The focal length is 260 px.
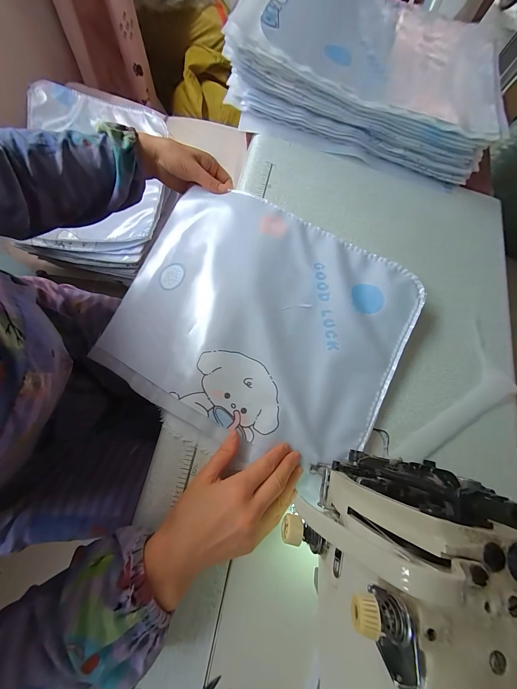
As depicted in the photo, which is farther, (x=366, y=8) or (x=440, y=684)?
(x=366, y=8)

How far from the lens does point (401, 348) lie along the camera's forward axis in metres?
0.371

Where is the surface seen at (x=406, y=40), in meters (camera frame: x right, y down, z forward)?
(0.291, -0.595, 0.502)

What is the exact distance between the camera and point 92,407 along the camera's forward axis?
1.513ft

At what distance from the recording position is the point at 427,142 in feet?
1.478

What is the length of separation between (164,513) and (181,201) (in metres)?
0.449

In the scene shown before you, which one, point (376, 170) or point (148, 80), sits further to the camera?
point (148, 80)

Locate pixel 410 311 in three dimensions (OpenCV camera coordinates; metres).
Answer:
(0.225, -0.049, 0.380)

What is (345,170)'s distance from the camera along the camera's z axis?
18.90 inches

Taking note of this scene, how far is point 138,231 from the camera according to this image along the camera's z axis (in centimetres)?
64.0

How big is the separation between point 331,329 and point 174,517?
0.971ft

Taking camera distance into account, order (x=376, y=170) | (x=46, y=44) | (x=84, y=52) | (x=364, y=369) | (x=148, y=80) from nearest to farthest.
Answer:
(x=364, y=369) < (x=376, y=170) < (x=46, y=44) < (x=84, y=52) < (x=148, y=80)

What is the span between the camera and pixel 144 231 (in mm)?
632

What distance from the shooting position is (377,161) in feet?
1.620

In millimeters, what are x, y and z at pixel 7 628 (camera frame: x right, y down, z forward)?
(-216, 245, 223)

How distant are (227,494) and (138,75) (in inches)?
63.59

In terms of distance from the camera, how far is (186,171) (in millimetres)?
414

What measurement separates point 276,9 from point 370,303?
513mm

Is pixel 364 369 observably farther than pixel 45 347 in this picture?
Yes

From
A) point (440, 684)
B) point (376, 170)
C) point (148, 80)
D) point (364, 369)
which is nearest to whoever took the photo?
point (440, 684)

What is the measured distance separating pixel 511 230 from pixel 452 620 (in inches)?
79.85

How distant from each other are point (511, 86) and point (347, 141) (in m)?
2.184

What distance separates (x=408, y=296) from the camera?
384 mm
